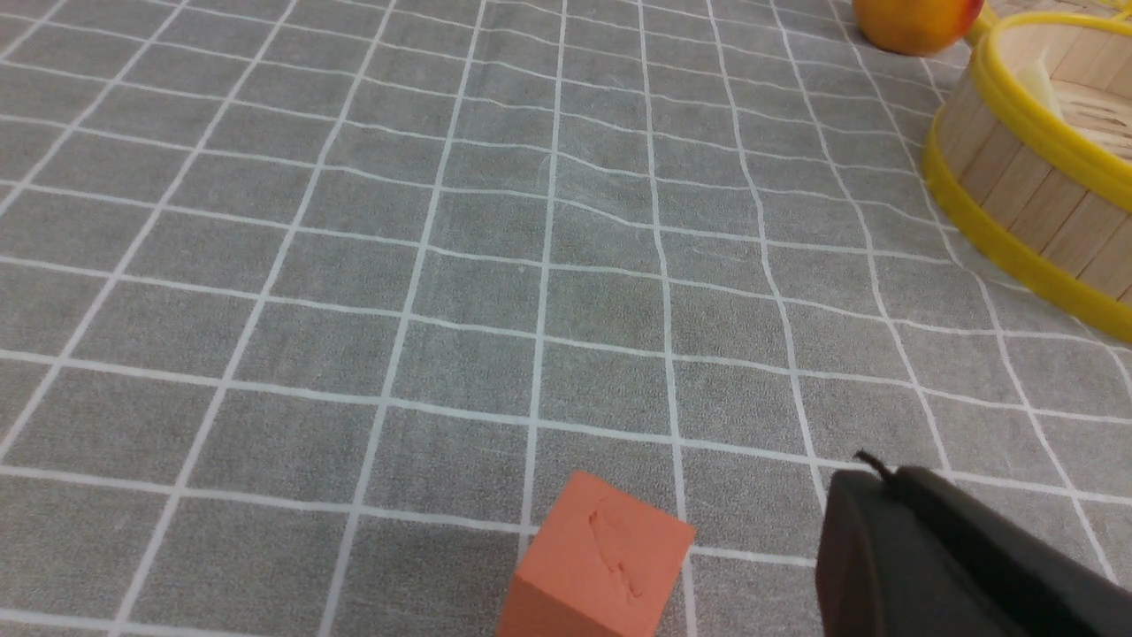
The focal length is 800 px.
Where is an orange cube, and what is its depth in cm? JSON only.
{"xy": [596, 564], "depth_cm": 18.5}
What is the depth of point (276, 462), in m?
0.226
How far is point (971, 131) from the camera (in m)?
0.395
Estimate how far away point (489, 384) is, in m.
0.263
